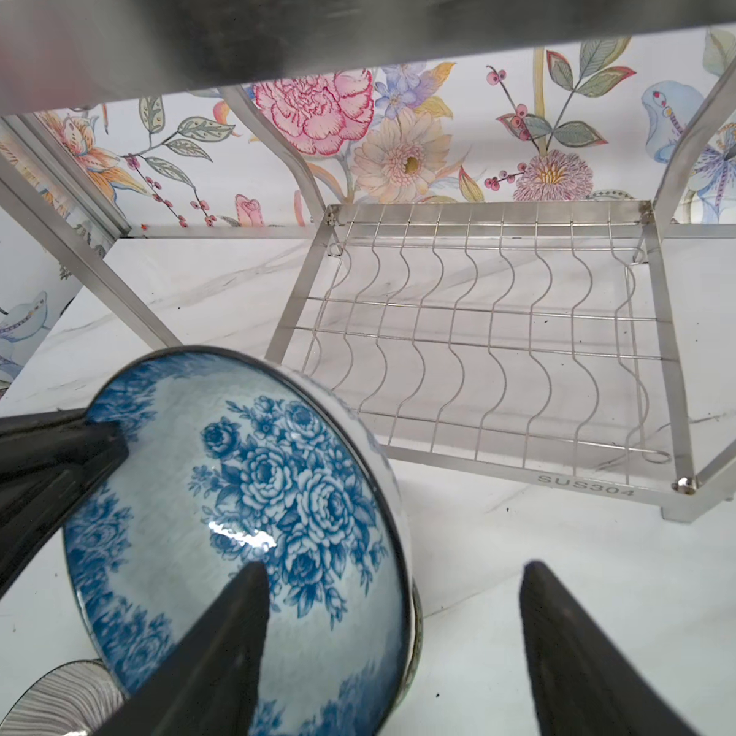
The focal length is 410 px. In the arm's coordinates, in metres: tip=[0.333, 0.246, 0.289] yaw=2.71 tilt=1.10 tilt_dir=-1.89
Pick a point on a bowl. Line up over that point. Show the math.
Bowl: pixel (250, 509)
Where the gripper would land: (402, 594)
Gap right in the picture: about -0.067 m
Gap up in the picture: about 0.033 m
Picture right, in the arm's axes = (cos(yaw), sin(yaw)) = (cos(2.71), sin(2.71)) = (-0.908, 0.418)
Picture up, in the arm's axes = (-sin(yaw), cos(yaw)) = (-0.418, -0.908)
Move = gap right * picture right + gap up * picture up = -0.067 * (-0.908, 0.418) + 0.033 * (-0.418, -0.908) = (0.047, -0.058) m
New position = tip + move = (0.333, 0.246) + (0.047, -0.058) = (0.380, 0.188) m
Distance to move = sqrt(0.047^2 + (-0.058)^2) = 0.075 m
Lined up to begin with (within 0.02 m)? 0.075 >= 0.02, so no
